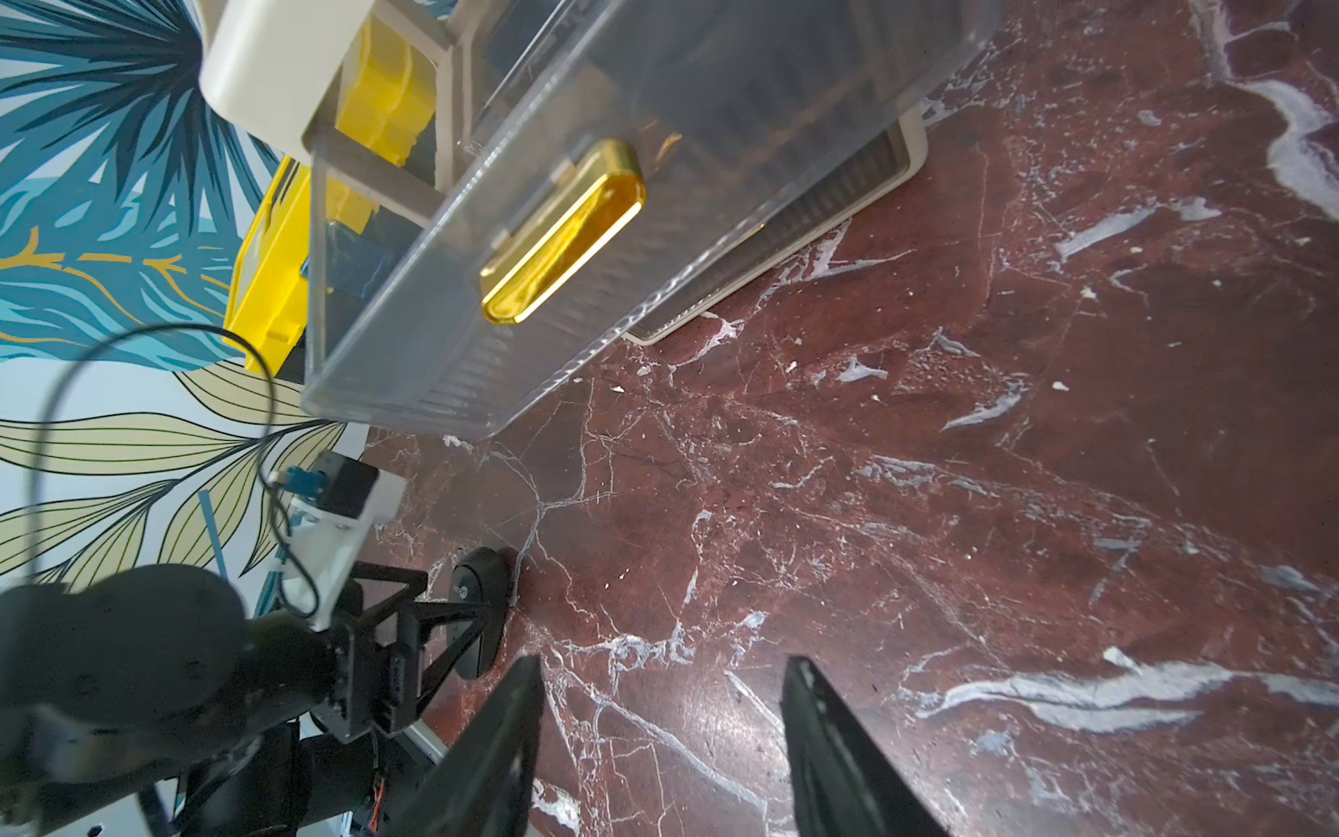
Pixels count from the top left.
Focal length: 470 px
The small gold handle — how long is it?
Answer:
1.9 inches or so.
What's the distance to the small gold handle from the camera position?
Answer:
Close to 3.8 inches.
